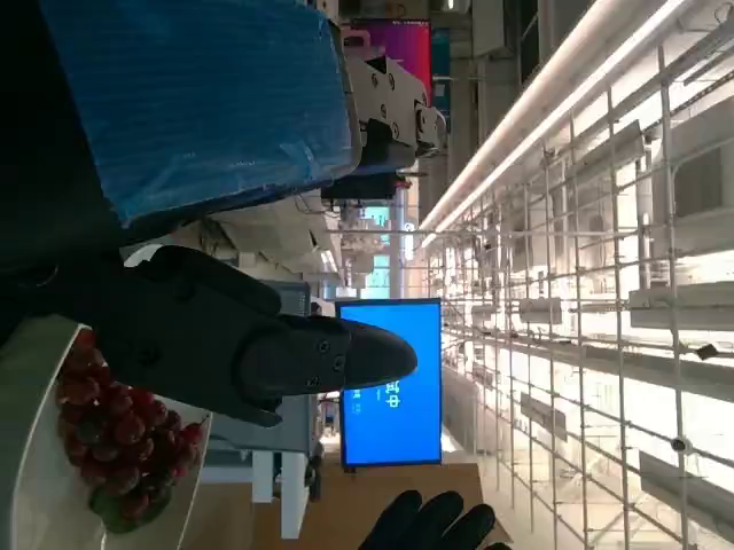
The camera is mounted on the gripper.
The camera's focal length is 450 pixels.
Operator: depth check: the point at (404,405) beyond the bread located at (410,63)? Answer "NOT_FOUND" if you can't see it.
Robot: NOT_FOUND
